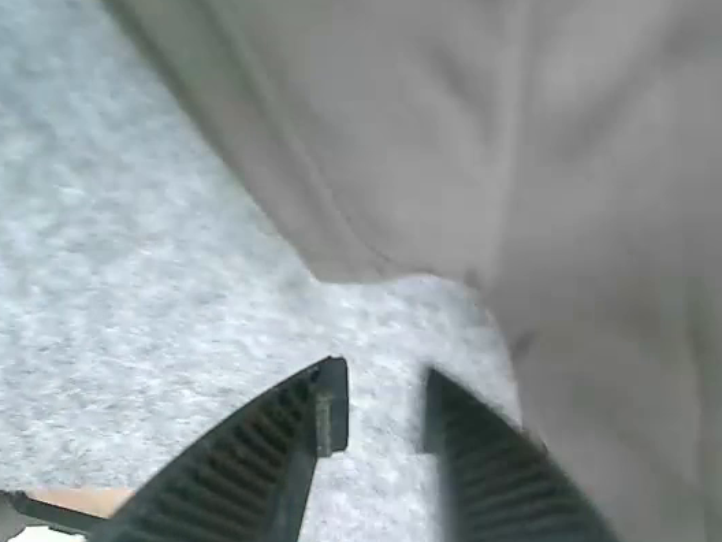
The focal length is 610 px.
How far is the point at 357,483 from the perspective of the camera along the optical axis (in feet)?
0.698

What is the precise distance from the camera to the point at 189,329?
0.599 ft

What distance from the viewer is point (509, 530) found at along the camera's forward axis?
0.276 feet

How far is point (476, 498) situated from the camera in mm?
90

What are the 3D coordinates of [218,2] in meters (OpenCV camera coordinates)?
(-0.029, -0.054, 0.127)

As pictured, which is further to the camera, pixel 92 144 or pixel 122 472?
pixel 122 472

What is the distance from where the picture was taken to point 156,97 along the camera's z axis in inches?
5.76

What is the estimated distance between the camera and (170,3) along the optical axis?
0.436 ft

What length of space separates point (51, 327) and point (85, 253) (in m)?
0.027

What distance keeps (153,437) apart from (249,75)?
0.129 metres

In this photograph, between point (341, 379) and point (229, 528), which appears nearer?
point (229, 528)

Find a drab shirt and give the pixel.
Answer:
(581,153)

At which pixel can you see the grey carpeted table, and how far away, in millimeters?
(90,263), 170 millimeters

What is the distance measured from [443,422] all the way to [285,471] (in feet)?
0.097

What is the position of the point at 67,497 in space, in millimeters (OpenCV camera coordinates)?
(-103, 79, 221)

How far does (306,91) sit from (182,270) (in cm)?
6.5

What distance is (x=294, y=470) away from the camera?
0.102 meters

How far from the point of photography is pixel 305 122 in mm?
139
